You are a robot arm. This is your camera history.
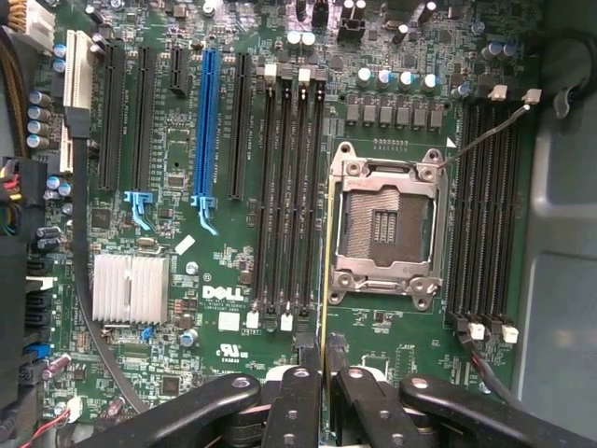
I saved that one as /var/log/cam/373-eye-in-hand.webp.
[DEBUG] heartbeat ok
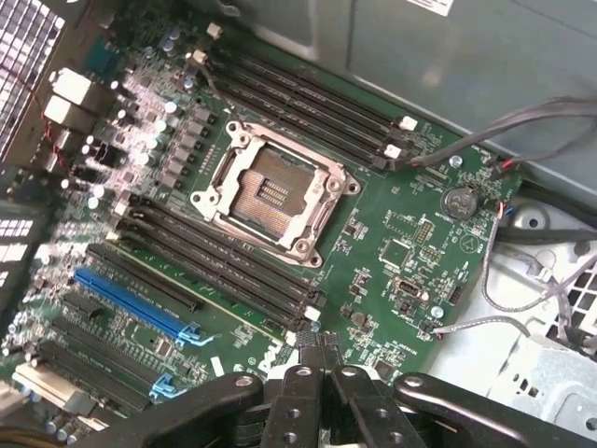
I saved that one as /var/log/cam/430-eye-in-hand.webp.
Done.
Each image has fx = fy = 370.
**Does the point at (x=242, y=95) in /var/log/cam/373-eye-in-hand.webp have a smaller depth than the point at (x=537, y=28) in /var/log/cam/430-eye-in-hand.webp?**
nope

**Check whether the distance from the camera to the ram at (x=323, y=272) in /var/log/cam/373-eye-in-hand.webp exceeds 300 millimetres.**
nope

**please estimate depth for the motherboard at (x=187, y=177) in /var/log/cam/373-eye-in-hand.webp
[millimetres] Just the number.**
236

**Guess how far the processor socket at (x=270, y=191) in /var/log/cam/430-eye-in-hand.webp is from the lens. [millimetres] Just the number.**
255

